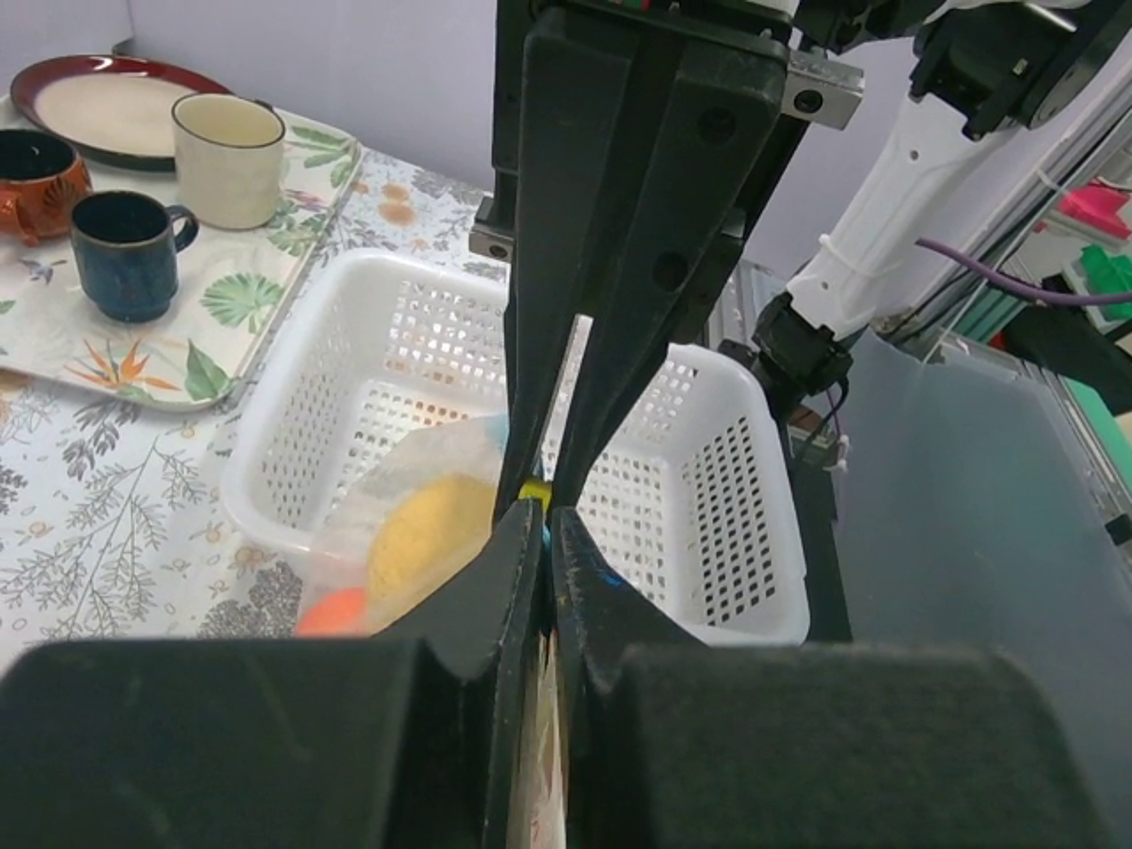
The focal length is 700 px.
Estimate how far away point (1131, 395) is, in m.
1.38
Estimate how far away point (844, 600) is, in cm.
58.1
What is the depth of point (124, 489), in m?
0.45
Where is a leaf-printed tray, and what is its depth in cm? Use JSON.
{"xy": [183, 361], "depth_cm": 51.9}
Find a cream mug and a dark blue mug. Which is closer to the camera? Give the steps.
Cream mug: at (230, 137), depth ≈ 60.2 cm
Dark blue mug: at (128, 246), depth ≈ 46.7 cm
Depths: 46.7 < 60.2
Closer to the camera: dark blue mug
